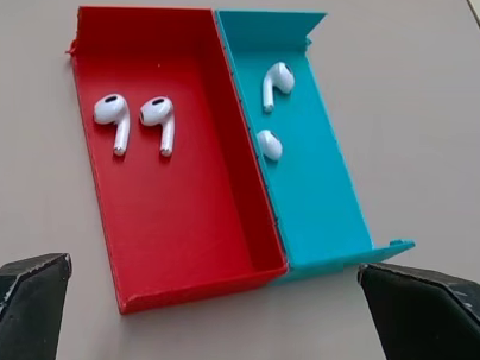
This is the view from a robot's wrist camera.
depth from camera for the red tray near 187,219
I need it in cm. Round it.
Somewhere near 24 centimeters.

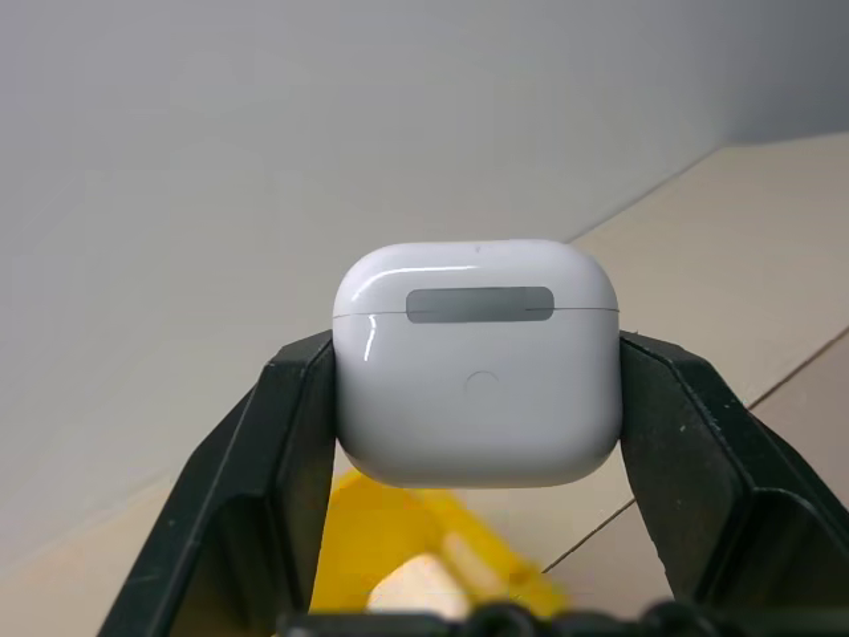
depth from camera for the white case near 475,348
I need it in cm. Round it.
Somewhere near 9 centimeters.

